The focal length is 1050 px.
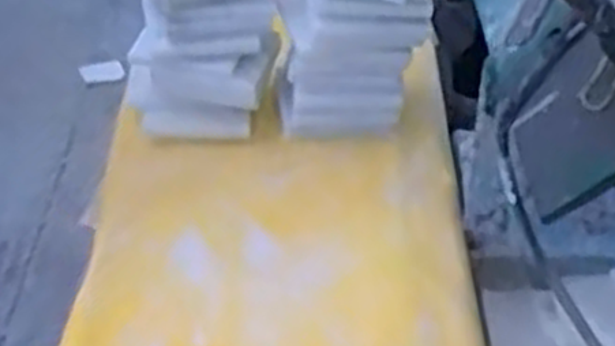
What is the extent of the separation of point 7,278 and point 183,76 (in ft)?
3.756

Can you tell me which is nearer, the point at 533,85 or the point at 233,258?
the point at 533,85

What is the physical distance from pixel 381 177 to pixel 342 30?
138 millimetres

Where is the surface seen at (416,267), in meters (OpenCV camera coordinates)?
(0.088, 0.077, 0.855)

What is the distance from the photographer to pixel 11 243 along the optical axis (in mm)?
2069

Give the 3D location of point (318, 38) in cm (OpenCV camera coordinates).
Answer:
(1.0, -12.0, 92.8)

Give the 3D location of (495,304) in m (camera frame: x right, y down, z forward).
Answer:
(0.166, 0.116, 0.935)

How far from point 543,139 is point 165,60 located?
0.397m

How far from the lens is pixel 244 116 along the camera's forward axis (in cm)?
101.0

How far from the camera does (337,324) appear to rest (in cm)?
80.5

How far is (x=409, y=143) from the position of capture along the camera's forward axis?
3.300 feet

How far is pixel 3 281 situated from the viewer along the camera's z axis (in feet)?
6.514

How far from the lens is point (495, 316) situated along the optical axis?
92.9 centimetres

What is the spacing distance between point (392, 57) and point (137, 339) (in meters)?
0.347

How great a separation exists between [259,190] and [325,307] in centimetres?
16.0

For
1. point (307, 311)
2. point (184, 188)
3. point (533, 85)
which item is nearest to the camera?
point (533, 85)

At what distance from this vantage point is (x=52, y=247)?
2101 millimetres

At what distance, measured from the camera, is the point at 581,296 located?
2.827 ft

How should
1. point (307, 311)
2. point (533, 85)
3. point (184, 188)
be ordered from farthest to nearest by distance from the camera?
1. point (184, 188)
2. point (307, 311)
3. point (533, 85)

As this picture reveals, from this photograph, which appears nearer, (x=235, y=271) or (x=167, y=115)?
(x=235, y=271)

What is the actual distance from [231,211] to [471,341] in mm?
245

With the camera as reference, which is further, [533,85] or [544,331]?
[544,331]

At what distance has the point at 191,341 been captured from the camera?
2.602ft
